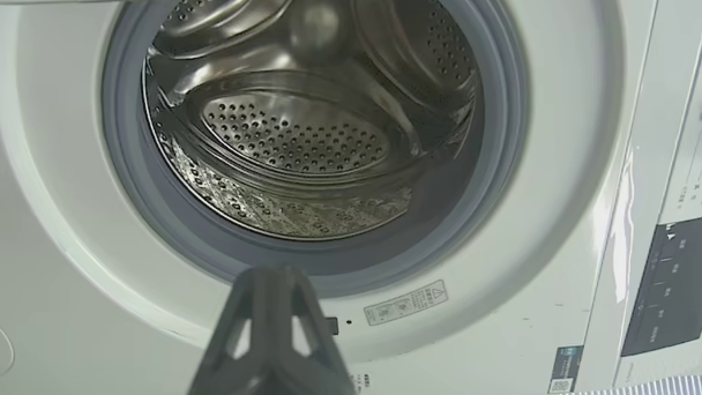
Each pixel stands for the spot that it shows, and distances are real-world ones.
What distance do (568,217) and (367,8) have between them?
0.408 metres

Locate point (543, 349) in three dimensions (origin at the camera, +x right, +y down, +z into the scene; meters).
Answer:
(0.189, 0.151, 0.573)

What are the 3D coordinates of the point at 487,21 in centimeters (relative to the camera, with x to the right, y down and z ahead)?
(9.7, -12.7, 43.3)

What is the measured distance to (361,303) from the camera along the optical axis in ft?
1.843

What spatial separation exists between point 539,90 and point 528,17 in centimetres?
5.6

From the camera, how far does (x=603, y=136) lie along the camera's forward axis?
18.48 inches

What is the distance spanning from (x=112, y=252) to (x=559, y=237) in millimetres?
407

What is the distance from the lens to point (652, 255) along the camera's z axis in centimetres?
52.9

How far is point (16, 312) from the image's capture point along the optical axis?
536 mm

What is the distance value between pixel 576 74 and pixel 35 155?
44.2 cm

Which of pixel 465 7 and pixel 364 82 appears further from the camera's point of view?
pixel 364 82

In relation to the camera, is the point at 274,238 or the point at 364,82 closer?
the point at 274,238

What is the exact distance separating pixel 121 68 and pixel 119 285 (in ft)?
0.701

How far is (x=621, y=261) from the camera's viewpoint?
52.7 centimetres

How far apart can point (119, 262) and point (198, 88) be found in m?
0.379

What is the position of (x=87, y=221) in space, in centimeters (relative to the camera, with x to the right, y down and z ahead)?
(-24.3, 2.1, 50.2)

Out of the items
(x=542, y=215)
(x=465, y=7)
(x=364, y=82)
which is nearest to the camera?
(x=465, y=7)

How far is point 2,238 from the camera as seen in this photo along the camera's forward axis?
49.3 centimetres

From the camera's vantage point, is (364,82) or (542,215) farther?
(364,82)

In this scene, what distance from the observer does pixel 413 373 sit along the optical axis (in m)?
0.583

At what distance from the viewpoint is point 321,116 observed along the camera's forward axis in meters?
0.856

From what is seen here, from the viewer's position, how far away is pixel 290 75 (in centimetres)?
82.5

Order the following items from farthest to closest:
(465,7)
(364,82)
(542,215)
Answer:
(364,82)
(542,215)
(465,7)
